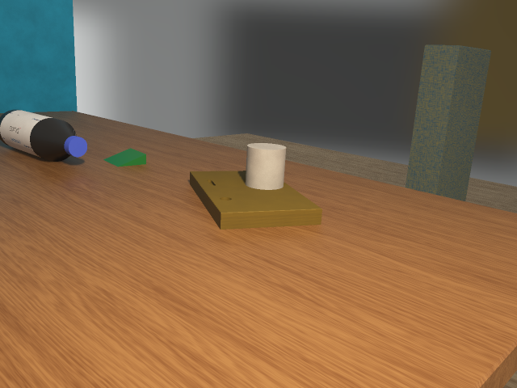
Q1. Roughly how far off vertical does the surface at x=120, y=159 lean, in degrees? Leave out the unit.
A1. 71

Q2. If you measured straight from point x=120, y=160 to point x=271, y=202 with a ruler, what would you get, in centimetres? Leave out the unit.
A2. 34

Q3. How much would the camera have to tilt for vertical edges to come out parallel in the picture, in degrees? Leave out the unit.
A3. 15

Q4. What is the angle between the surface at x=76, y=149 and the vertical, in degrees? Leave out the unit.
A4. 0

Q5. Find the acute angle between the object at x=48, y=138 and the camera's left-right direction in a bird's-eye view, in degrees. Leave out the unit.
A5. 42

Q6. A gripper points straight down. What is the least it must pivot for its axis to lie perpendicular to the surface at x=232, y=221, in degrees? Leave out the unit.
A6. 90

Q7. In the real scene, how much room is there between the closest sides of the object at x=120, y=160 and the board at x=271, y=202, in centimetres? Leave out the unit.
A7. 14

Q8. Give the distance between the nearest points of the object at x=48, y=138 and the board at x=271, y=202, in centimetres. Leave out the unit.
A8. 18

